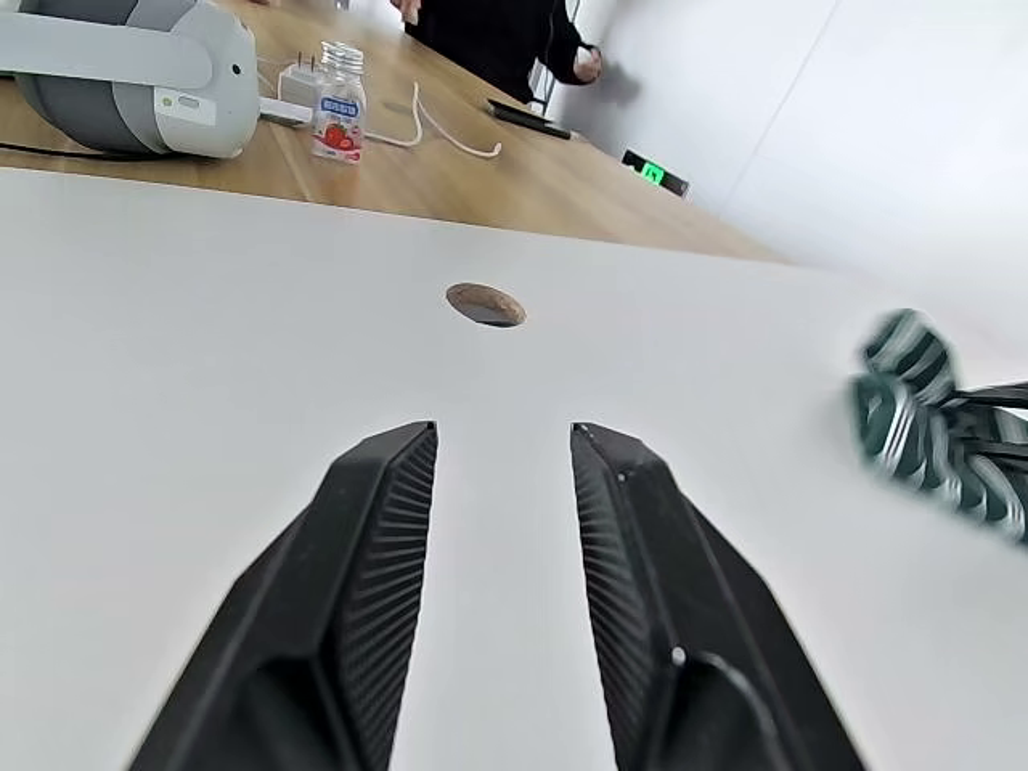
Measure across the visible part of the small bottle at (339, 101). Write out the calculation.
Physical size ≈ 3.3 cm
Endpoints: (318, 100), (364, 104)
Size in the image = √((364 − 318)² + (104 − 100)²) = 46 px
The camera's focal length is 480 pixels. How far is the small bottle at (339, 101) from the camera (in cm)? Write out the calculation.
Depth = focal length × physical size / size in the image = 480 × 3.3 / 46 = 34.4 cm
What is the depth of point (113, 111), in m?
0.251
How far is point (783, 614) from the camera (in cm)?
5.8
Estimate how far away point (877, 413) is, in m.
0.310
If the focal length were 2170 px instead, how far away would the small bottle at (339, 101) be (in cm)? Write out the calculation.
Depth = focal length × physical size / size in the image = 2170 × 3.3 / 46 = 155.7 cm
